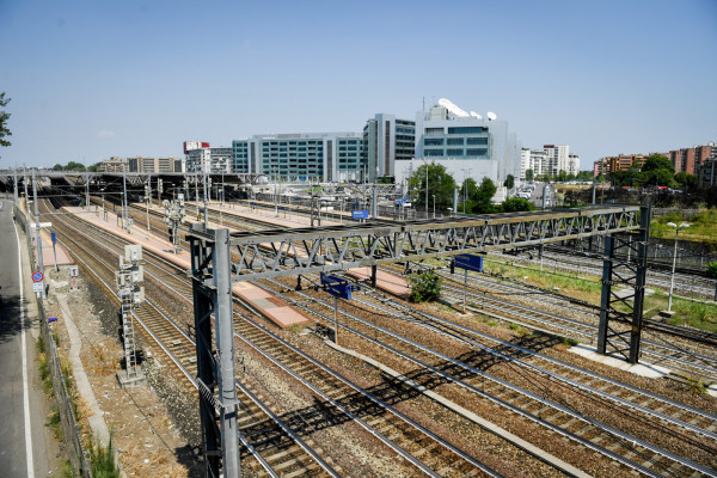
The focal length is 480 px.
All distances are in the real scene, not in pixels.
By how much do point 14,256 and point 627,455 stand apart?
45710mm

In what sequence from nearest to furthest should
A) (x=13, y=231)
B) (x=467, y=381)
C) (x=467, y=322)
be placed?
1. (x=467, y=381)
2. (x=467, y=322)
3. (x=13, y=231)

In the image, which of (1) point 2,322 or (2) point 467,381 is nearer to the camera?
(2) point 467,381

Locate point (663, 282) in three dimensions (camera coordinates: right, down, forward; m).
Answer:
(21.38, 3.05, 33.44)

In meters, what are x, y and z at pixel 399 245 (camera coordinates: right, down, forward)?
(1.16, 0.19, 13.45)

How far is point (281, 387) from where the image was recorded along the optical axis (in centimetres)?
1639

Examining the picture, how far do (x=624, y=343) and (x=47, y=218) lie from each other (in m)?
70.3

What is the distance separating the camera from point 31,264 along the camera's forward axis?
3509 centimetres

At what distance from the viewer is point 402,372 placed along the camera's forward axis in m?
17.5

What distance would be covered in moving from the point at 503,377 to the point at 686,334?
1126 cm

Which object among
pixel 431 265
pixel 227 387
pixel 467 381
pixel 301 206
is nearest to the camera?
pixel 227 387

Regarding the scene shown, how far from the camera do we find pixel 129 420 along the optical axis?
14.5m

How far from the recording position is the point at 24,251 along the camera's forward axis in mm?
42406

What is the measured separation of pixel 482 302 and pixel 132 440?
1931cm

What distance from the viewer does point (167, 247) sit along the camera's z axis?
145 ft

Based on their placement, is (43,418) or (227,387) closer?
(227,387)

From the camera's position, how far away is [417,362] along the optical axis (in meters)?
18.3

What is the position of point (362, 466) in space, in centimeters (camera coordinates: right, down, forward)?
(11, 578, 1213)

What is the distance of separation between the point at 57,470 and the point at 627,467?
14.5 m

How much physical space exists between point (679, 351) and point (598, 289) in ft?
36.2

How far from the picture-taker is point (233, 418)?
992cm

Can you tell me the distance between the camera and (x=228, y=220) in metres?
59.9

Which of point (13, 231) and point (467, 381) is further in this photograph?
point (13, 231)
